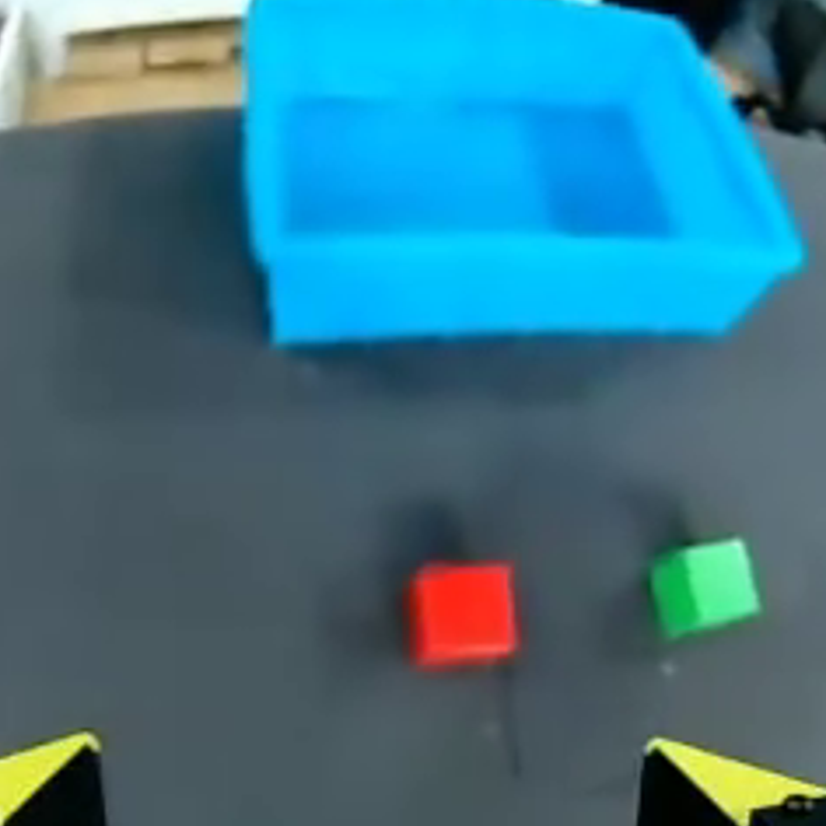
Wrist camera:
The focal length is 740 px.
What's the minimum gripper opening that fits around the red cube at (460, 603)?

approximately 0.033 m

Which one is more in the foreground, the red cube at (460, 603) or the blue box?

the red cube

